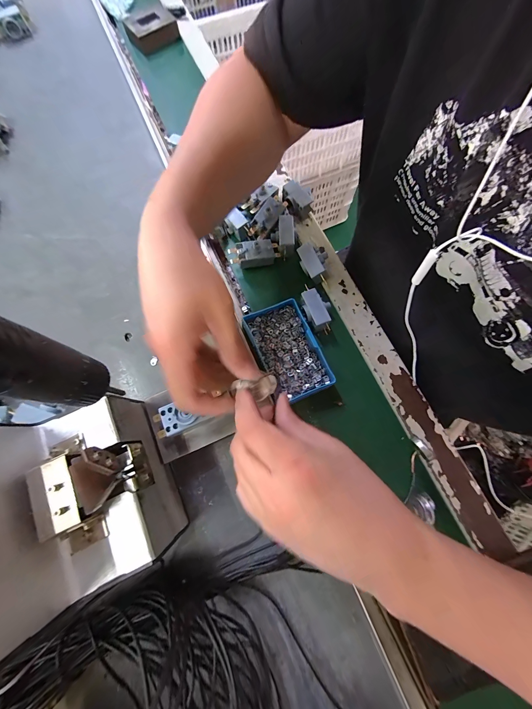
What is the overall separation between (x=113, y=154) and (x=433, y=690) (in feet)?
2.300

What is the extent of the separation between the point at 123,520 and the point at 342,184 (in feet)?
3.875

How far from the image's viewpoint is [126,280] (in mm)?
331

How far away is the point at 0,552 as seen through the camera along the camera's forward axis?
0.160 metres

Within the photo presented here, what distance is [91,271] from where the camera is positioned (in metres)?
0.338

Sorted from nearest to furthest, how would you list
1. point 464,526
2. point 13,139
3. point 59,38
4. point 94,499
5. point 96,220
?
point 94,499 < point 464,526 < point 96,220 < point 13,139 < point 59,38

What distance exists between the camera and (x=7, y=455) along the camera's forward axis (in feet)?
0.592

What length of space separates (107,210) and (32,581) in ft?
1.263

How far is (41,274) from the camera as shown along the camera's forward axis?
13.35 inches

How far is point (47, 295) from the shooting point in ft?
1.081

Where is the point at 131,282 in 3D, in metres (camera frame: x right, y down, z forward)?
(-0.164, -0.088, 0.329)

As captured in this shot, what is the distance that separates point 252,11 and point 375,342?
40.18 inches

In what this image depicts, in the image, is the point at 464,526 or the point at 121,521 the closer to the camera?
the point at 121,521

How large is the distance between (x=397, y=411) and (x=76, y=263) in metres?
0.431

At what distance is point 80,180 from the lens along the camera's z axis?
14.48 inches

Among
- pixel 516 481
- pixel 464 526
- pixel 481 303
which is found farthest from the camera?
pixel 516 481

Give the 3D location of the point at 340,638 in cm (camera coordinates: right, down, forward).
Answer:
(6.3, 24.3, 23.1)

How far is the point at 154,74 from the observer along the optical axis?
0.500 meters

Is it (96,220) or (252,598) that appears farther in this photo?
(96,220)

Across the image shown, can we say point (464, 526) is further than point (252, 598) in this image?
Yes

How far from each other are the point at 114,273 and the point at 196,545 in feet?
1.042

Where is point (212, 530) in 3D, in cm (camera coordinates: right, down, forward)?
(-5.1, 16.8, 25.7)

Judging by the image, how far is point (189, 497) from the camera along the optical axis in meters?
0.267
